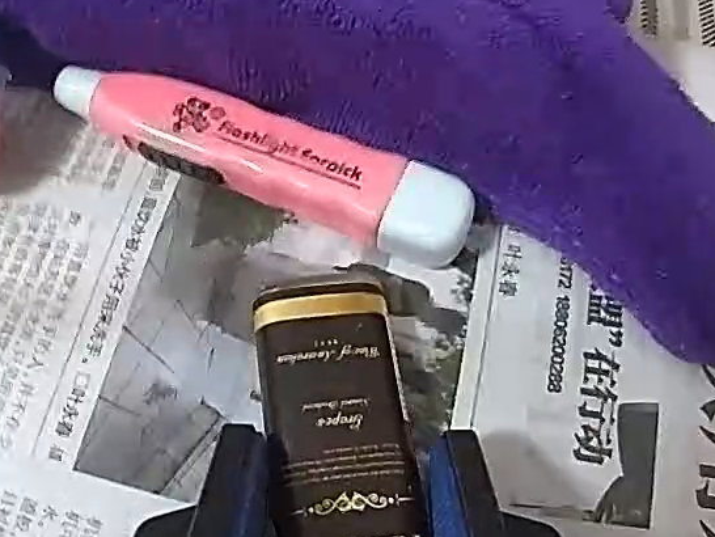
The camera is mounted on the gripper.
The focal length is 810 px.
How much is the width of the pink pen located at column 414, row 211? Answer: 1.6 cm
